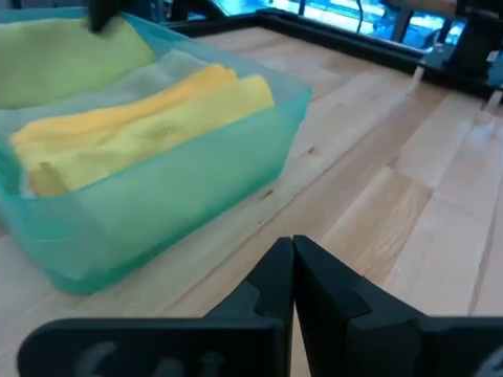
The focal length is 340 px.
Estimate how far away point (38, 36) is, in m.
0.23
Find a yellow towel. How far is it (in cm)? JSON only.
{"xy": [68, 162], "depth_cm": 14.7}
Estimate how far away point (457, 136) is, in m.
0.37
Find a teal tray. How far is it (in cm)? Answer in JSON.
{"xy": [91, 234], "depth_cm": 14.1}
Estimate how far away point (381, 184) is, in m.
0.27
